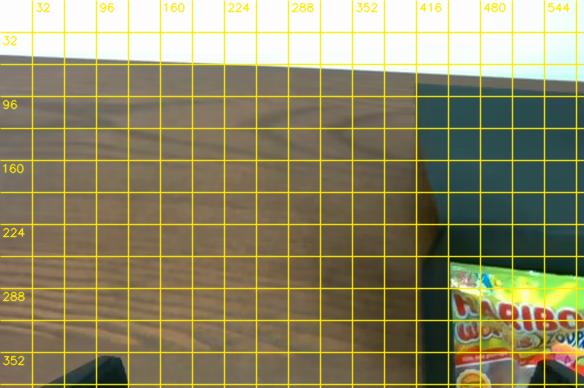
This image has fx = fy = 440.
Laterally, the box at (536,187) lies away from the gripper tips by 18.7 centimeters right.
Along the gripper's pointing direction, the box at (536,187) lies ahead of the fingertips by 28.9 centimeters.
